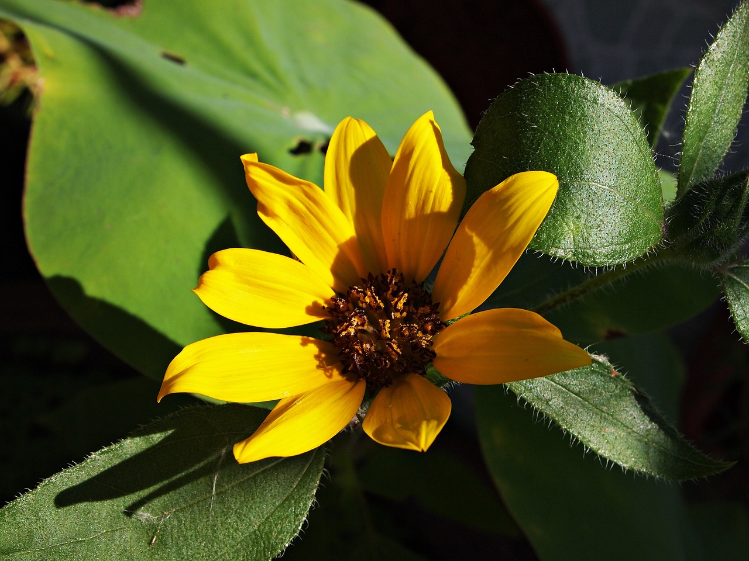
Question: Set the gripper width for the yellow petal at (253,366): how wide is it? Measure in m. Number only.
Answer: 0.013

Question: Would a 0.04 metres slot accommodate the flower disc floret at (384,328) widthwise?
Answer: yes

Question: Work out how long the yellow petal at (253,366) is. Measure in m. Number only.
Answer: 0.032

